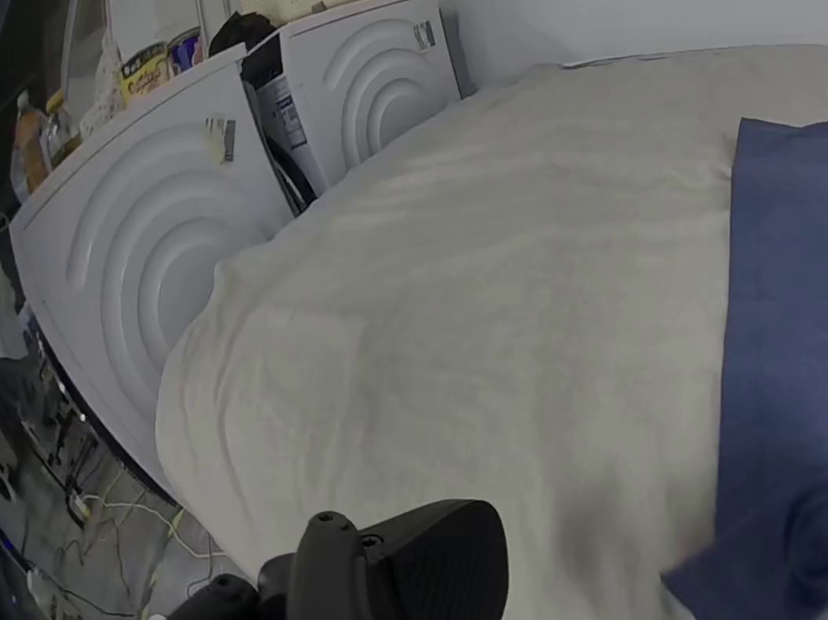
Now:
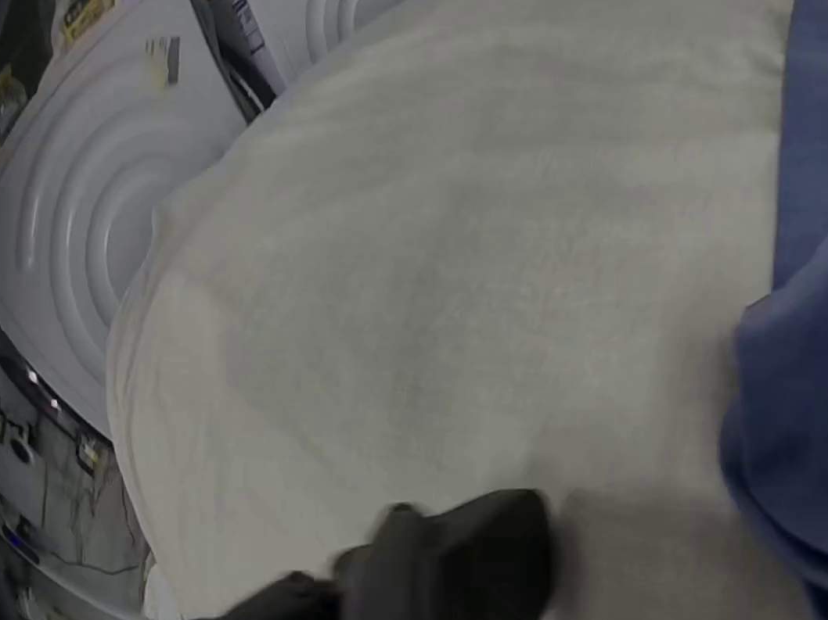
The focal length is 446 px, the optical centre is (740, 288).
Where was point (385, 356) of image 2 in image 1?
[525, 322]
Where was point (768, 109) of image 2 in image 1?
[723, 199]
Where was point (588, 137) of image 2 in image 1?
[626, 219]
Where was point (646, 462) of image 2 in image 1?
[676, 340]
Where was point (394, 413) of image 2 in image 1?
[537, 344]
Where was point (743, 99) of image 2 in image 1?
[710, 195]
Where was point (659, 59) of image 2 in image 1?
[658, 175]
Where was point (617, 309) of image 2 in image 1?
[657, 289]
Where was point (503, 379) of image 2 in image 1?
[602, 321]
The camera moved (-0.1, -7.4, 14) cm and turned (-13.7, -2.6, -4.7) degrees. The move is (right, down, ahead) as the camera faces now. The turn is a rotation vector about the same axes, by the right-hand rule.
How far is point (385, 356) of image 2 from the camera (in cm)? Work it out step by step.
Match in image 1: (525, 322)
Lens distortion: too large to triangulate
Depth ≈ 11.8 cm
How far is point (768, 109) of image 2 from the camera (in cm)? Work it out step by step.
Match in image 1: (723, 199)
Lens distortion: too large to triangulate
Depth ≈ 18.4 cm
